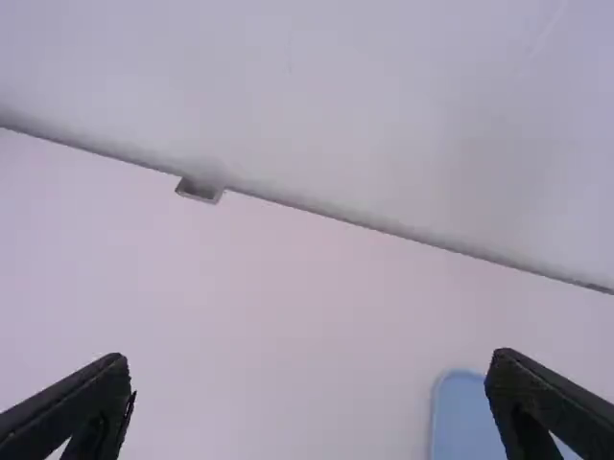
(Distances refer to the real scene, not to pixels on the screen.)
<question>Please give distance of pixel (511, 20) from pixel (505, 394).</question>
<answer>322 millimeters.</answer>
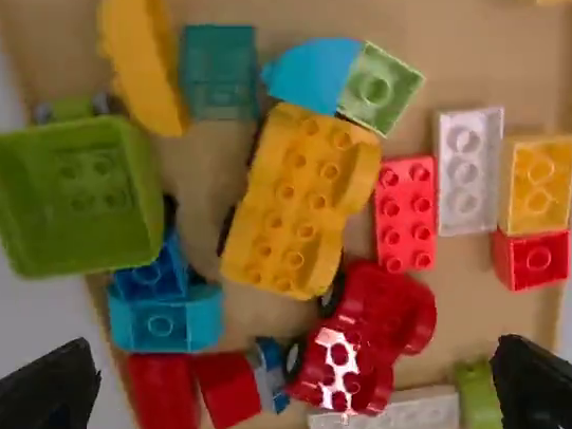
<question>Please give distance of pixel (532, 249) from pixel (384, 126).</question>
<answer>106 millimeters.</answer>
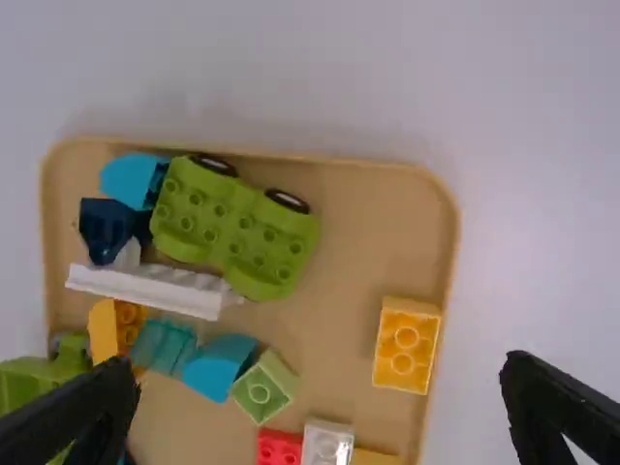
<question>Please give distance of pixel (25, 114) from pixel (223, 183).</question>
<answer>165 millimeters.</answer>
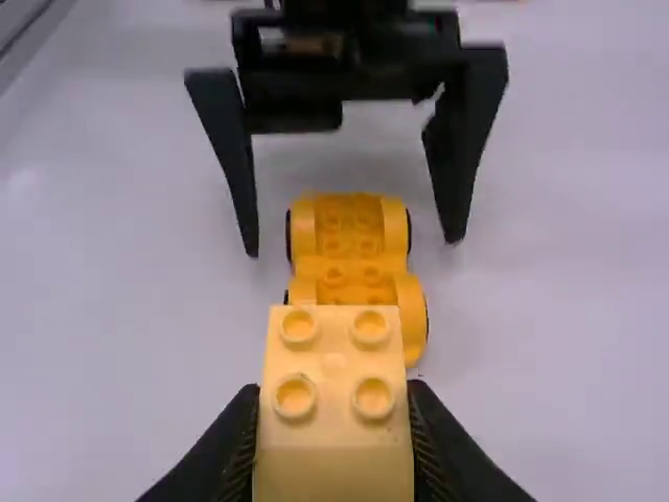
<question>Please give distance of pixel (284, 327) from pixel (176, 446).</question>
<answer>96 millimeters.</answer>
